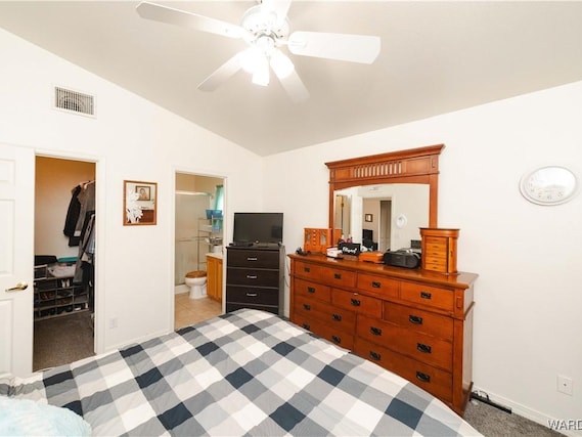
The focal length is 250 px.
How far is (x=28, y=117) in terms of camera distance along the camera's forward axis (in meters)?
1.99

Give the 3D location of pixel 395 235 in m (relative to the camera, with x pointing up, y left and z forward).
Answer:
(-0.17, -1.01, 2.54)

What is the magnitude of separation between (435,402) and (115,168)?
120 inches

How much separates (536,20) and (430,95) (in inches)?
27.3

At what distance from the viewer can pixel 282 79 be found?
1.35 meters

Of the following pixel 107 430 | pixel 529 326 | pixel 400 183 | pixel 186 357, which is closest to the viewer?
pixel 107 430

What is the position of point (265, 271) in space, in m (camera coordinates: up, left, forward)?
(-0.65, 0.33, 3.09)

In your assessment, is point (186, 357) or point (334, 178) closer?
point (186, 357)

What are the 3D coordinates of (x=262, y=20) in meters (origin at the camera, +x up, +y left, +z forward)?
(0.88, 0.13, 1.11)

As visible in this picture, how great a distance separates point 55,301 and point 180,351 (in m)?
3.06

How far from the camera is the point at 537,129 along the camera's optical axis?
6.16ft

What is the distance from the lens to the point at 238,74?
203cm

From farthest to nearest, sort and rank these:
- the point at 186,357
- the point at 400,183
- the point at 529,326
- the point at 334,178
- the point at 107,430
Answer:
the point at 334,178
the point at 400,183
the point at 529,326
the point at 186,357
the point at 107,430

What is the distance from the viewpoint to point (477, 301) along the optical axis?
2.11 m

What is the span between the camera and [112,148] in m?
2.45

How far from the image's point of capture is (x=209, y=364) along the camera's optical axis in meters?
1.26

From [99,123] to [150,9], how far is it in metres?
1.95

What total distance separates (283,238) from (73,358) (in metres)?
2.58

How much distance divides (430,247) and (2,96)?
3.65 metres

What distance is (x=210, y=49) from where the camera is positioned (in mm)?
1806

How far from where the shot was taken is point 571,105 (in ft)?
5.82

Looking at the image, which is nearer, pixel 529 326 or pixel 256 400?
pixel 256 400
